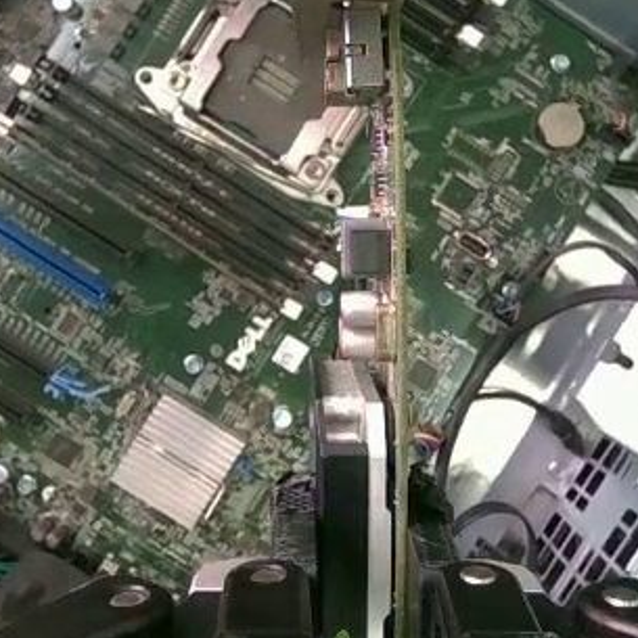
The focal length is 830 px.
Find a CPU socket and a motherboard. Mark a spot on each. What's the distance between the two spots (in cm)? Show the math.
CPU socket: pixel (233, 93), depth ≈ 35.1 cm
Motherboard: pixel (49, 291), depth ≈ 35.3 cm
Gap in the image plane ≈ 11.6 cm
Depth gap = 35.3 - 35.1 = 0.2 cm
Straight-line distance = sqrt(gap in the image plane^2 + depth gap^2) = sqrt(11.6^2 + 0.2^2) = 11.6 cm
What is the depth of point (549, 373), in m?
0.37
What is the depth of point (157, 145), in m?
0.35
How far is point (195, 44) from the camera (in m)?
0.35
